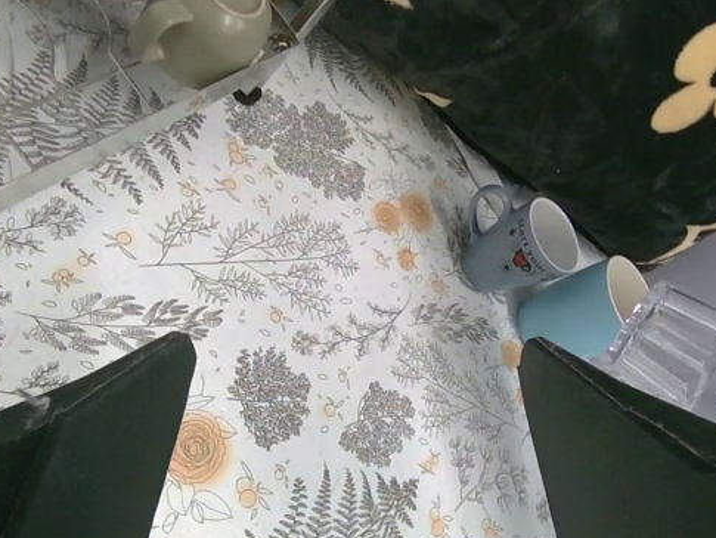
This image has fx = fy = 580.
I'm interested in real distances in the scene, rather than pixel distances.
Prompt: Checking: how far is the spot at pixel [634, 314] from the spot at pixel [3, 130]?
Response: About 38.8 centimetres.

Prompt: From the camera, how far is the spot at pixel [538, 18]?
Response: That's 41.7 centimetres.

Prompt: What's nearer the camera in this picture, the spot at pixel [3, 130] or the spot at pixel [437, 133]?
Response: The spot at pixel [3, 130] is in front.

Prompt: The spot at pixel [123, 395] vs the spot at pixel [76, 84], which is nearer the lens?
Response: The spot at pixel [123, 395], I think.

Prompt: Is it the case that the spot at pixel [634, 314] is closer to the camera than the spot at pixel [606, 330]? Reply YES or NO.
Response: YES.

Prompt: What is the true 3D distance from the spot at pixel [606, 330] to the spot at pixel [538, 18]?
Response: It's about 25.7 centimetres.

